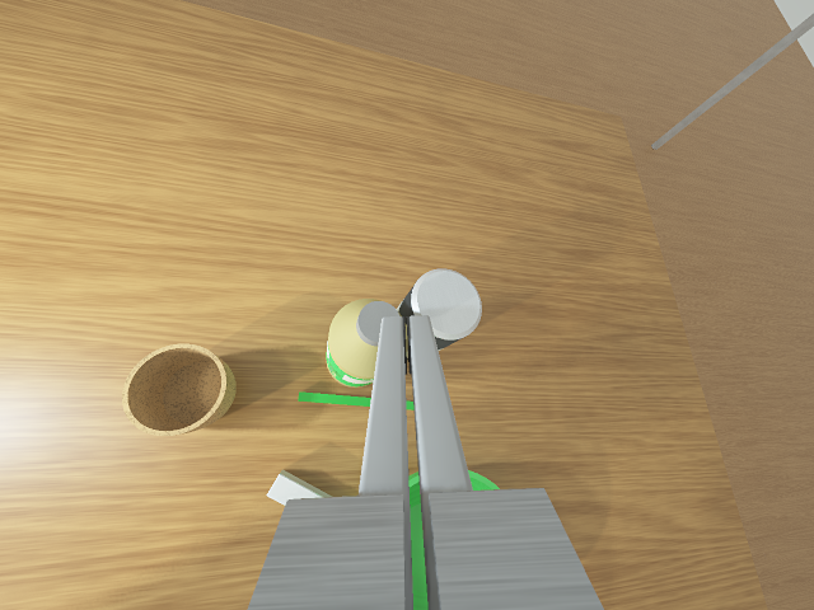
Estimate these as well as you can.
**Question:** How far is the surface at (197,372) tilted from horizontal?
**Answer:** 0°

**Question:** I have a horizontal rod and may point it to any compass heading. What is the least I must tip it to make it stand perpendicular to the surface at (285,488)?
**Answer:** 90°

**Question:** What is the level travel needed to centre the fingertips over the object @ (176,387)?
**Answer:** 15.0 cm

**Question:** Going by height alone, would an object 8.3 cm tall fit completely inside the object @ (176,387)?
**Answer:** no

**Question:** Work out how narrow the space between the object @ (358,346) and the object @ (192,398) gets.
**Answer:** 8.5 cm

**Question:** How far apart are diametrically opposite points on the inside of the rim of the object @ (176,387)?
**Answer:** 6.6 cm

